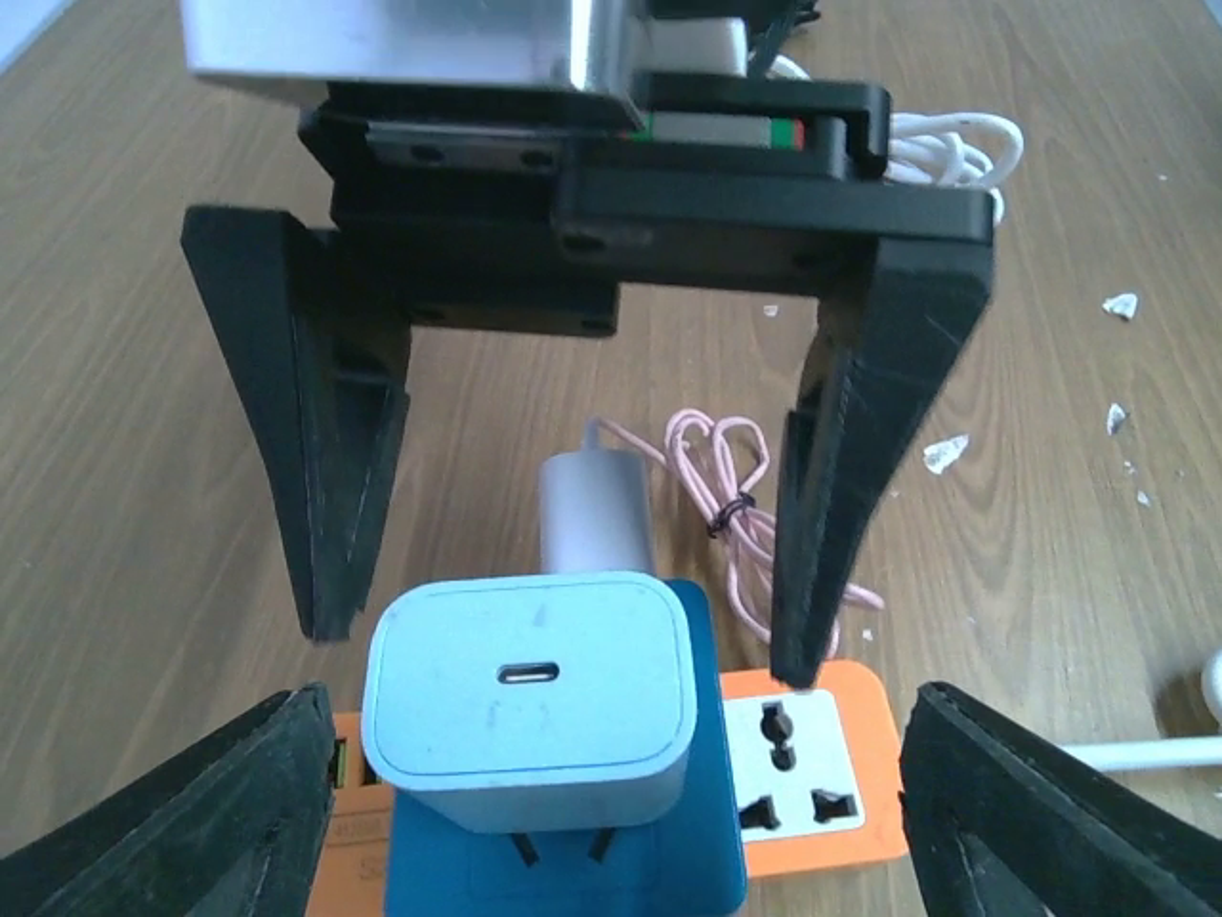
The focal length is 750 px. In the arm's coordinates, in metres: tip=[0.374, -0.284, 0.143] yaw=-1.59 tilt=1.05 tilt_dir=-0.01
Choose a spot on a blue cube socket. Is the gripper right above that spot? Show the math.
Blue cube socket: at (673, 868)
Spot straight below the gripper: (614, 735)
Gap right in the picture ≈ 0.008 m
Gap up in the picture ≈ -0.011 m
Picture right, in the arm's axes = (cos(yaw), sin(yaw)) = (cos(-1.59), sin(-1.59)) = (-0.019, -1.000)
Picture up, in the arm's axes = (-sin(yaw), cos(yaw)) = (1.000, -0.019)
Move = gap right × picture right + gap up × picture up = 0.008 × (-0.019, -1.000) + (-0.011) × (1.000, -0.019) = (-0.011, -0.008) m
New position = tip + move = (0.374, -0.284) + (-0.011, -0.008) = (0.363, -0.292) m
Length of the move = √((-0.011)² + (-0.008)²) = 0.014 m
Lined up (within 0.02 m)? 0.014 < 0.02, so yes
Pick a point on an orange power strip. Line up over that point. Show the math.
Orange power strip: at (350, 883)
Spot straight below the gripper: (614, 735)
Gap right in the picture ≈ -0.064 m
Gap up in the picture ≈ -0.007 m
Picture right, in the arm's axes = (cos(yaw), sin(yaw)) = (cos(-1.59), sin(-1.59)) = (-0.019, -1.000)
Picture up, in the arm's axes = (-sin(yaw), cos(yaw)) = (1.000, -0.019)
Move = gap right × picture right + gap up × picture up = -0.064 × (-0.019, -1.000) + (-0.007) × (1.000, -0.019) = (-0.006, 0.064) m
New position = tip + move = (0.374, -0.284) + (-0.006, 0.064) = (0.368, -0.220) m
Length of the move = √((-0.006)² + 0.064²) = 0.064 m
Lined up already (within 0.02 m)? 0.064 ≥ 0.02, so no
